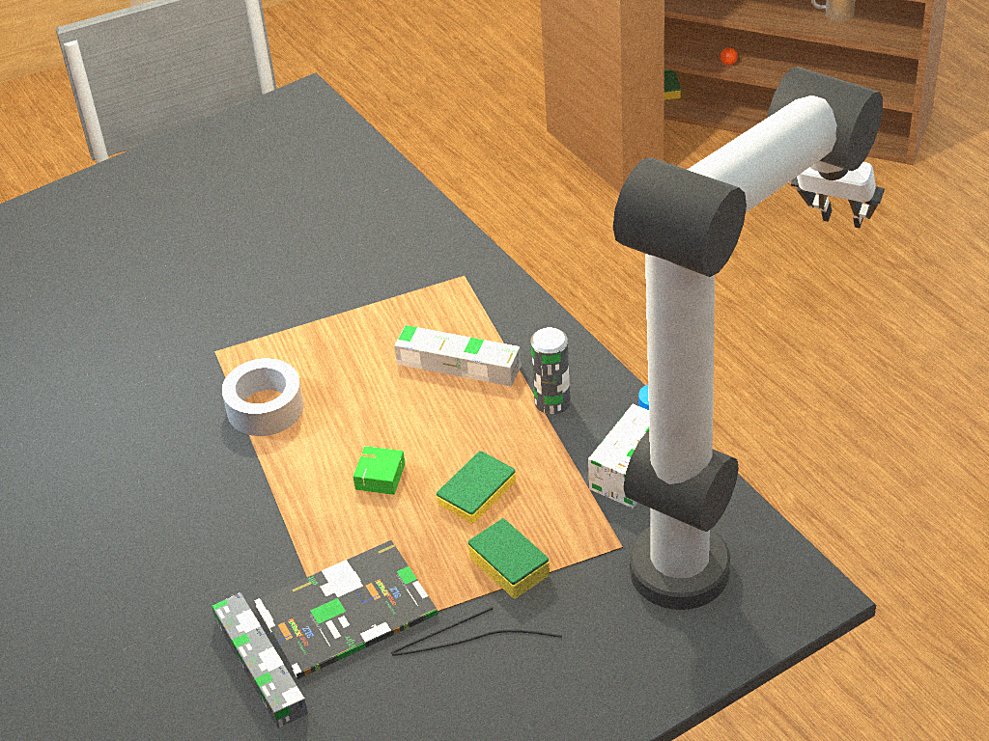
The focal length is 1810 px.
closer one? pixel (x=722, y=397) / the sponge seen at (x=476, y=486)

the sponge seen at (x=476, y=486)

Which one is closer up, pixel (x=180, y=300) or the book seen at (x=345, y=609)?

the book seen at (x=345, y=609)

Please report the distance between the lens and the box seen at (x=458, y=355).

approximately 2.72 m

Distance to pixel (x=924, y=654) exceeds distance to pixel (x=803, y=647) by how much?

approximately 1.10 m

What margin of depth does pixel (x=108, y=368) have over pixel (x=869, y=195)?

approximately 0.41 m

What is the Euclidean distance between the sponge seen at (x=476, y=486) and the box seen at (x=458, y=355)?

approximately 0.25 m

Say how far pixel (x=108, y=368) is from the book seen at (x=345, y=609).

approximately 0.64 m

